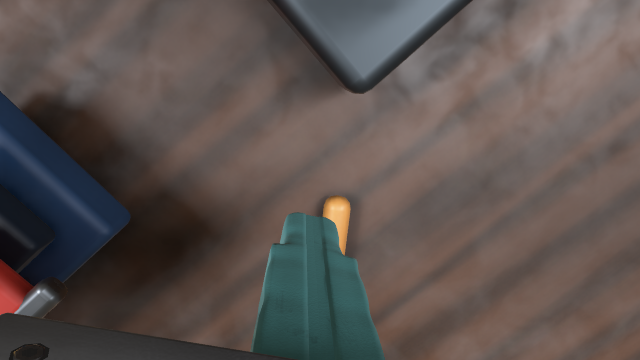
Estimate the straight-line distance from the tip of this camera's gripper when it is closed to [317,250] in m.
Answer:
0.038

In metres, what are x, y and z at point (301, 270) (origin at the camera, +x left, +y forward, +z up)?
(0.005, 0.127, -0.027)

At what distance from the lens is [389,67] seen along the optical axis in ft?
0.718

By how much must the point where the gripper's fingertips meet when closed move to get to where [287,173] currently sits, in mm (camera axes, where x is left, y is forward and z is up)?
(16, 106, 31)

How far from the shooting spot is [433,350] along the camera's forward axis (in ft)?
1.078

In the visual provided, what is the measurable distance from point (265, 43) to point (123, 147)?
115mm

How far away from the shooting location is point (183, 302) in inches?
12.22

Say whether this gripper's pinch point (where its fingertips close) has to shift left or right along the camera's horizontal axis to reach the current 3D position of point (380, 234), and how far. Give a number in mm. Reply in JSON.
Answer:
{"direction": "right", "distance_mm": 49}

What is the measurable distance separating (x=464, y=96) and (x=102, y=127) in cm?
23.7

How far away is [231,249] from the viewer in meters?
0.302

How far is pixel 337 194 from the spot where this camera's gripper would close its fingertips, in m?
0.113

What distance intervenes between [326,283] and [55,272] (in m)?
0.196

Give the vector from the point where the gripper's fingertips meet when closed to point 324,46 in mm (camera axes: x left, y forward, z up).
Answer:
(-8, 30, 93)

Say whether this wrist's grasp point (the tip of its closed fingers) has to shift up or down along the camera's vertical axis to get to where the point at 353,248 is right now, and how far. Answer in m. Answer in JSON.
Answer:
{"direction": "down", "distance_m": 0.023}

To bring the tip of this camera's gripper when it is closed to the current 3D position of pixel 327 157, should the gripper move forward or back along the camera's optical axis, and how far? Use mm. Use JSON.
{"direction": "forward", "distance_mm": 104}

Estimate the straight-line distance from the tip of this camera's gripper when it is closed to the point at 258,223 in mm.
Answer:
120

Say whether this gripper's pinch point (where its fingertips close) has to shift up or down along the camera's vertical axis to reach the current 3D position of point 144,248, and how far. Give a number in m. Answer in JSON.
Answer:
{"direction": "down", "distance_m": 0.022}

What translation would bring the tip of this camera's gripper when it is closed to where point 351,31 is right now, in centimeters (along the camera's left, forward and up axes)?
(-2.1, 2.7, 9.9)

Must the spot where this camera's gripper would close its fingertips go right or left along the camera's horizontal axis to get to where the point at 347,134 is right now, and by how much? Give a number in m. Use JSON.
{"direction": "right", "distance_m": 0.024}

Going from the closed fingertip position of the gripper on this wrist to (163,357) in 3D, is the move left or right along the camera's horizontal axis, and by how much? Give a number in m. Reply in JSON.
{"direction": "left", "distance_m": 0.018}
